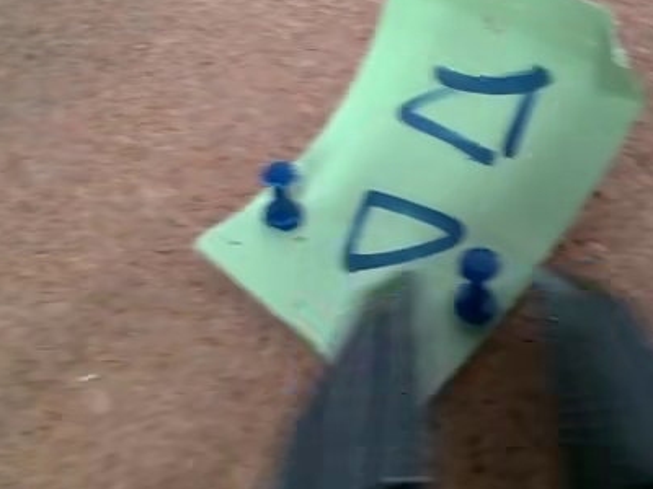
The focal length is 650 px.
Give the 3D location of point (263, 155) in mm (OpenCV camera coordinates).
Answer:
(-13, -18, 134)

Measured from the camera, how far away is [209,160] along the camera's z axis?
0.445 ft

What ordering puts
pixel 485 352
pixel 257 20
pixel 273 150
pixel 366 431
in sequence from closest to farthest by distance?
pixel 366 431 < pixel 485 352 < pixel 273 150 < pixel 257 20

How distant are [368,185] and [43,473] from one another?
2.93 inches

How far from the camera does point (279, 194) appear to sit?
118 millimetres

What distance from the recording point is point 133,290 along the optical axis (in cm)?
12.3

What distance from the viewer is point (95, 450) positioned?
10.8 cm

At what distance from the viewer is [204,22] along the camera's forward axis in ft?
0.520

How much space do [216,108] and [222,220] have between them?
30 millimetres

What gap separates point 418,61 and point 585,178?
39mm

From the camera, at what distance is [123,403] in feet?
0.366

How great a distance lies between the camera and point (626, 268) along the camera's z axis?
10.6 cm

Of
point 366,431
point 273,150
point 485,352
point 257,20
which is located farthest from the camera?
point 257,20

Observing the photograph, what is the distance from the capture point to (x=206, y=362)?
0.113 m

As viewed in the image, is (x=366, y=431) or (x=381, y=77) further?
(x=381, y=77)

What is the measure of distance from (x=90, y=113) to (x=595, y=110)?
107mm

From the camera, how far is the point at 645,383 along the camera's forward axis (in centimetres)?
6.9

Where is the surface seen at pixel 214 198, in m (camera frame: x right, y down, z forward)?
(-0.022, -0.009, 0.131)

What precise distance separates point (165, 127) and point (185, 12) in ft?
0.121

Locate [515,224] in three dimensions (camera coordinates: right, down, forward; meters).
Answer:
(0.034, -0.004, 0.113)

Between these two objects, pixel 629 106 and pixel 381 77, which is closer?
pixel 629 106

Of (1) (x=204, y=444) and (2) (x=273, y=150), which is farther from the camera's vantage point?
(2) (x=273, y=150)
